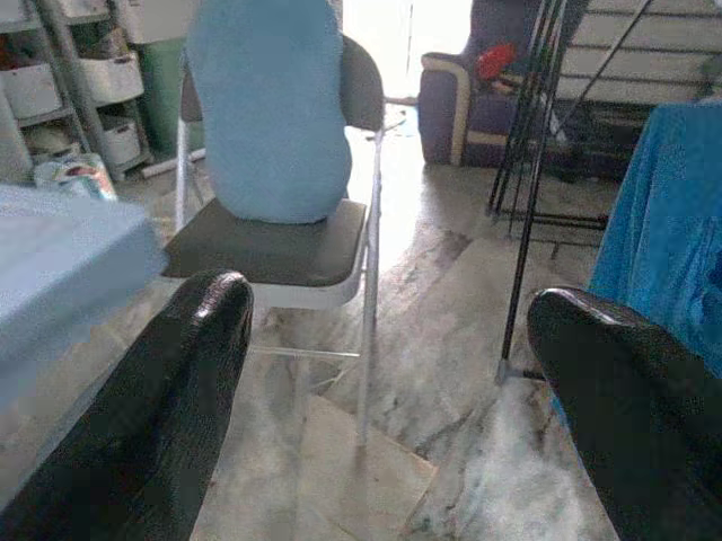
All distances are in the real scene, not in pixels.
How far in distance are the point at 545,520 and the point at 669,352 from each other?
978 millimetres

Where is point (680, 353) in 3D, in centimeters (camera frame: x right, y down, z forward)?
(4.8, 1.3, 7.0)

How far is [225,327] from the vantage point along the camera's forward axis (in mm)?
83

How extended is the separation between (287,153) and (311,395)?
572 millimetres

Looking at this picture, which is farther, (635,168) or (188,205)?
(188,205)

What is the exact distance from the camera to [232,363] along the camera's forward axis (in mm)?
90

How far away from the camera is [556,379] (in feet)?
0.31

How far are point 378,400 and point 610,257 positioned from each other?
24.00 inches

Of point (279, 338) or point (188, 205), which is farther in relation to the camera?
point (279, 338)

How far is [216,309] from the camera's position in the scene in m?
0.08

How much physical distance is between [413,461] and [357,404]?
0.624 feet

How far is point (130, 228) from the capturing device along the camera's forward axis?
0.31 m

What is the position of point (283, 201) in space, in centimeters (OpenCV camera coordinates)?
(-16.6, -13.4, 91.6)

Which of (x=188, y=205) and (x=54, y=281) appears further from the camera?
(x=188, y=205)

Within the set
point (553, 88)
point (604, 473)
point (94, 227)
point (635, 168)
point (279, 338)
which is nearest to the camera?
point (604, 473)

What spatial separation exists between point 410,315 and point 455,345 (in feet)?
0.55

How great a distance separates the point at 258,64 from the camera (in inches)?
33.31

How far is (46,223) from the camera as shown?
1.073 feet

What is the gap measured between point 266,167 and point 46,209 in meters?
0.57

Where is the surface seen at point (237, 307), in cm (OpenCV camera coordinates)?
(-2.6, 0.8, 9.1)

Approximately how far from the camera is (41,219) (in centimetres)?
33.3

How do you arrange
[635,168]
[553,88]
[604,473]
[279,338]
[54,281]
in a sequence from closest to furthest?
[604,473]
[54,281]
[635,168]
[553,88]
[279,338]

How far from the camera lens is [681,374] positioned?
0.218ft
